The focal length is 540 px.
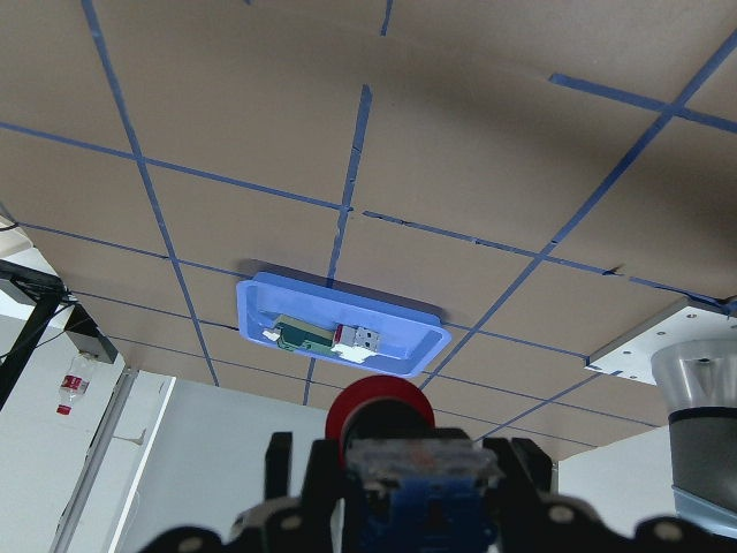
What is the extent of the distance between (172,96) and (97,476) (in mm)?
1178

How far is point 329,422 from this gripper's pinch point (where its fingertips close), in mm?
37

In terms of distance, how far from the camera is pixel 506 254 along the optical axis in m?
0.643

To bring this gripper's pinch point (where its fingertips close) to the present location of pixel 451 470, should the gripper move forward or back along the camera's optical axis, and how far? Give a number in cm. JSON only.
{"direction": "back", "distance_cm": 3.0}

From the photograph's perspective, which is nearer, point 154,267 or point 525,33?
point 525,33

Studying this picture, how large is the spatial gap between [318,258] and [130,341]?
70.6 cm

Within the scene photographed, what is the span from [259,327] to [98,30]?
600mm

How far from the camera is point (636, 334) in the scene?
2.434 feet

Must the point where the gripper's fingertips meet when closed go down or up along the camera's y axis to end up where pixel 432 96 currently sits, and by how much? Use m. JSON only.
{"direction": "up", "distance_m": 0.211}

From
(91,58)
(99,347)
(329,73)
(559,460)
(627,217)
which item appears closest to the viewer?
(329,73)

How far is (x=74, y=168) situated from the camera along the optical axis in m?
0.646

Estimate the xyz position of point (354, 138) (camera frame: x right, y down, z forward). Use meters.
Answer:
(-0.016, -0.133, 0.516)

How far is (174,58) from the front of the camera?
1.535ft

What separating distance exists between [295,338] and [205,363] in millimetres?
447

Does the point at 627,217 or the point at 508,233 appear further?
the point at 508,233

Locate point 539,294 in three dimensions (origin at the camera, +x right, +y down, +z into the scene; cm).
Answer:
(22.4, 2.4, 71.1)

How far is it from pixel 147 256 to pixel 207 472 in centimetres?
169.2

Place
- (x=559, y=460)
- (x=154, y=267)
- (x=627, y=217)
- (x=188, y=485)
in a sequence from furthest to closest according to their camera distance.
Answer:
(x=188, y=485), (x=559, y=460), (x=154, y=267), (x=627, y=217)

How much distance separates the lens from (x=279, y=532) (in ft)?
0.344

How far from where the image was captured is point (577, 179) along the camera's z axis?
0.510 m

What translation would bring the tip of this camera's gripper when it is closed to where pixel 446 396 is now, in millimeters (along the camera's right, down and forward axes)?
(152, 204, 1004)

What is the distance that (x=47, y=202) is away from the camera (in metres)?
0.728

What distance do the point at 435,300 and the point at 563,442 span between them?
2.484ft

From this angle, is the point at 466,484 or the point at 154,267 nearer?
the point at 466,484

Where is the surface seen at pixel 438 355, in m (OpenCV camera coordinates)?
(0.121, 0.142, 0.966)

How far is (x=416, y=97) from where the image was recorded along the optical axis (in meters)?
0.459

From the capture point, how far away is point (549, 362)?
0.901m
